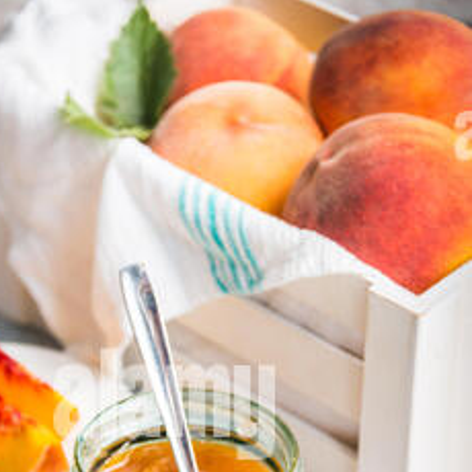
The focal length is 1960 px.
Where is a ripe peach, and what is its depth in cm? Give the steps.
Position in the image: (241, 140)
Edges: (159, 124), (310, 154)
Apparent size = sqrt((310 - 159)**2 + (154 - 124)**2) = 154 px
Real size ~ 6.2 cm
Distance from the camera = focal length * real size / apparent size = 1960 * 6.2 / 154 = 78.9 cm
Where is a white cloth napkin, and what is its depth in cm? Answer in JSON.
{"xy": [107, 189], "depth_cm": 78.7}
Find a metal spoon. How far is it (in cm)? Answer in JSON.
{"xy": [159, 368], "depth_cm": 68.1}
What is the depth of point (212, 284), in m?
0.781
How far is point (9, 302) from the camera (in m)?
0.884
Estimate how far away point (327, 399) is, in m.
0.770
